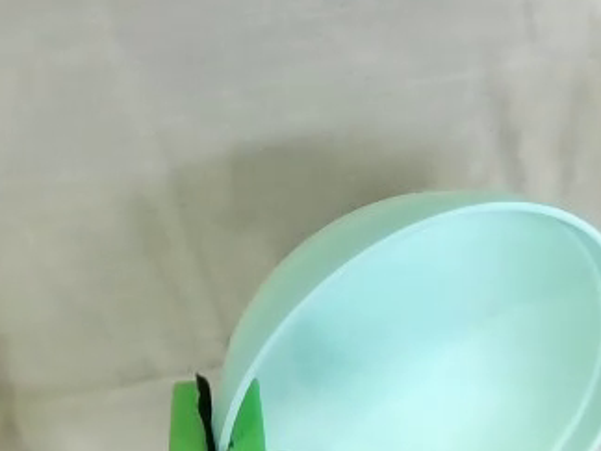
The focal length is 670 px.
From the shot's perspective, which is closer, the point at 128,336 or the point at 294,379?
the point at 294,379

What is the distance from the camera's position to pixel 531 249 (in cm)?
15.2

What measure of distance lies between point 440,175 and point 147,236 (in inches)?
3.68

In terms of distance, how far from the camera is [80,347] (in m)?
0.199

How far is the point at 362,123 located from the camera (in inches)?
7.93

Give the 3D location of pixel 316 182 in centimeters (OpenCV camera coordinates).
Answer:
(0.5, -1.3, 20.3)

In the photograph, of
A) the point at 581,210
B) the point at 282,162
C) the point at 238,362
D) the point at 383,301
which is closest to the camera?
the point at 238,362

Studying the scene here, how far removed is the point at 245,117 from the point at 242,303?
57 mm

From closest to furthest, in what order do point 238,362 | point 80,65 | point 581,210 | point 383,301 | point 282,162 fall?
point 238,362
point 383,301
point 80,65
point 282,162
point 581,210

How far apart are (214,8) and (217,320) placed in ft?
0.309

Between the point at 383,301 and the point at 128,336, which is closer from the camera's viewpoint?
the point at 383,301

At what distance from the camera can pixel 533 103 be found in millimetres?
211

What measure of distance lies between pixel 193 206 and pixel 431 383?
85mm

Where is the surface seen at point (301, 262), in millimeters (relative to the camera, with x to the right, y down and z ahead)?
(0, 7, 135)

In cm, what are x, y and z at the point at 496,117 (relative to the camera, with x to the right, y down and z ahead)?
(6.4, -3.4, 21.0)

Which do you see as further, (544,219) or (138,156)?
(138,156)

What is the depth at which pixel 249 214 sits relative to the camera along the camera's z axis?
20.1 cm

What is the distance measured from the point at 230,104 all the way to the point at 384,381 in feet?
0.289

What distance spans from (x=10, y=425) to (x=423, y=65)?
0.174 metres

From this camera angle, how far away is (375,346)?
0.530 feet

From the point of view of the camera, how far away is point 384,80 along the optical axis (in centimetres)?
19.9

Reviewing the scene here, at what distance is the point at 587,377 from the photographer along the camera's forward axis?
6.63 inches

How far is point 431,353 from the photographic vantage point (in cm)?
16.6
